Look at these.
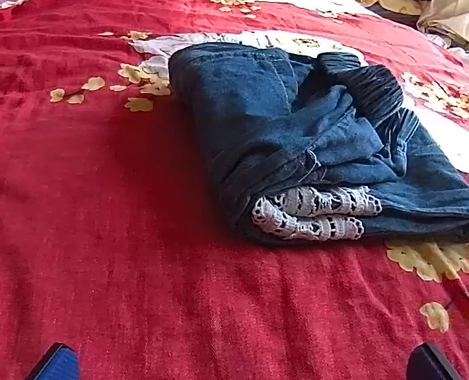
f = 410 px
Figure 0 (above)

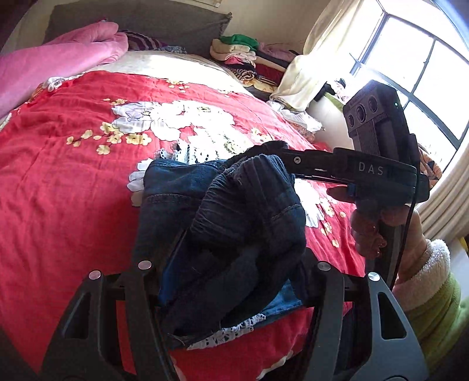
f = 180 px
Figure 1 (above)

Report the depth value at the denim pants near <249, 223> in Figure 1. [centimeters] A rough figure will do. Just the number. 9
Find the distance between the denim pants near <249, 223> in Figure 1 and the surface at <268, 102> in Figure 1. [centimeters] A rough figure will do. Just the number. 164
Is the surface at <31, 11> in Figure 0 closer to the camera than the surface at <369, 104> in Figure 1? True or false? False
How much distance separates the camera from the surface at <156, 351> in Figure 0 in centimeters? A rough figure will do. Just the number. 16
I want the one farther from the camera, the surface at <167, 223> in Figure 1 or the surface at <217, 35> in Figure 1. surface at <217, 35> in Figure 1
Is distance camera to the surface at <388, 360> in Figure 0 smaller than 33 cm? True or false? True
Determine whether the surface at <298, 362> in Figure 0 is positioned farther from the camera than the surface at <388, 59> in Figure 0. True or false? False
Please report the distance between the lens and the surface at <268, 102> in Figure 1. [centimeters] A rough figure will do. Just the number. 150
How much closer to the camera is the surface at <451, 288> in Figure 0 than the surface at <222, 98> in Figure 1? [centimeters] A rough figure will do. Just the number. 35
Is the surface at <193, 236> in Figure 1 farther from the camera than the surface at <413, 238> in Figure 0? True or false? False
